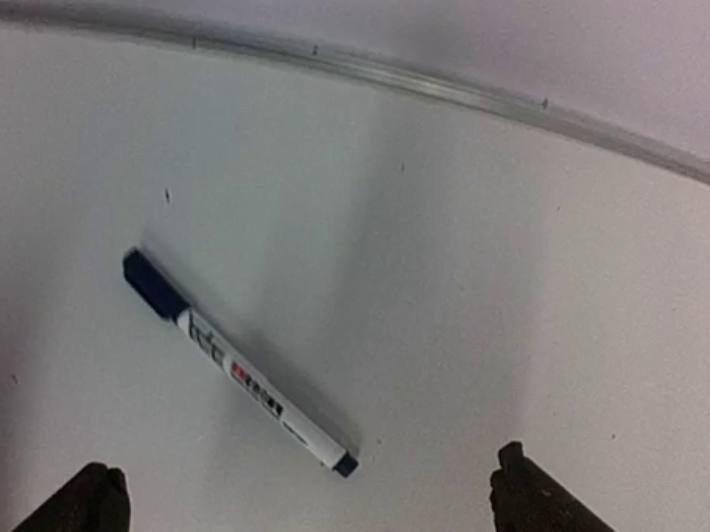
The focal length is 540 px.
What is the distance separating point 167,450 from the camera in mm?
218

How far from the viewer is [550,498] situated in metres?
0.081

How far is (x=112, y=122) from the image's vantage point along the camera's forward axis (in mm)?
282

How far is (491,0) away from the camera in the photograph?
0.879ft

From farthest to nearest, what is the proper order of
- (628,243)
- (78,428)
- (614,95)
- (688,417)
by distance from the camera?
(614,95) > (628,243) > (688,417) > (78,428)

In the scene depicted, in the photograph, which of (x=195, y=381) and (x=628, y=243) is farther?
(x=628, y=243)

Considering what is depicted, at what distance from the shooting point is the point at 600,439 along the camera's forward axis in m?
0.233

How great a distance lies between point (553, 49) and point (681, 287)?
0.156 m

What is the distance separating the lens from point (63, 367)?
22.7cm

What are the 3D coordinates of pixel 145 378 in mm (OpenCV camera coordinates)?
(-95, 53, 229)

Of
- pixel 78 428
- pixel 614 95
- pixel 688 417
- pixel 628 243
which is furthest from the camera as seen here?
pixel 614 95

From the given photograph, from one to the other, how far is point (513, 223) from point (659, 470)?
151 mm

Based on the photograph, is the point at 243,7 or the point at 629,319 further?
the point at 243,7

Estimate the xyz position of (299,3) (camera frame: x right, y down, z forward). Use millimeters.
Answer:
(-32, -162, 303)

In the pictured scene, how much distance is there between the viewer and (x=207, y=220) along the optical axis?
0.262 m

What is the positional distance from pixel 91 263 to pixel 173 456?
106 millimetres

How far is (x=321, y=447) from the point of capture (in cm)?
22.1

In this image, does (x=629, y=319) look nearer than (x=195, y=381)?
No

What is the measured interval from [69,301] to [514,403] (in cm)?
22.0

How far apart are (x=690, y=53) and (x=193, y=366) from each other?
1.044ft

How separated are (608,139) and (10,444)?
1.253 feet

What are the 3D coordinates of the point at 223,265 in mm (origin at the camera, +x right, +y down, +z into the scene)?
(-63, 0, 254)

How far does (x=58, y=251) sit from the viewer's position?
249 mm
